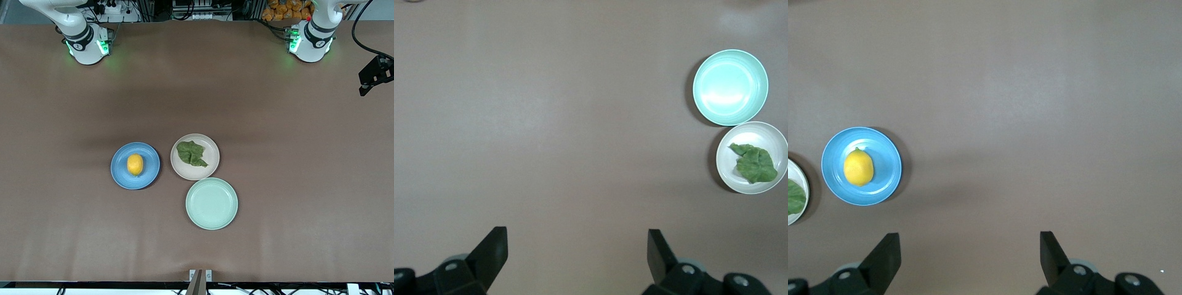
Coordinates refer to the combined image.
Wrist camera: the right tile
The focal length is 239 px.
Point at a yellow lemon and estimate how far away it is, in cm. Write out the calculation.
Location: (857, 167)
Edges: (847, 156), (870, 180)
Apparent size = √((870 − 847)² + (180 − 156)²) = 33 px
Actual size ≈ 7.6 cm
Distance = focal length × actual size ÷ apparent size = 239 × 7.6 ÷ 33 = 55.0 cm
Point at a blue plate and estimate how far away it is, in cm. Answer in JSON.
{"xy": [887, 177], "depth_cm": 60.1}
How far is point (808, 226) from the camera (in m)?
0.626
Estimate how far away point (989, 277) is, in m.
0.638
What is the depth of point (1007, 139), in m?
0.600
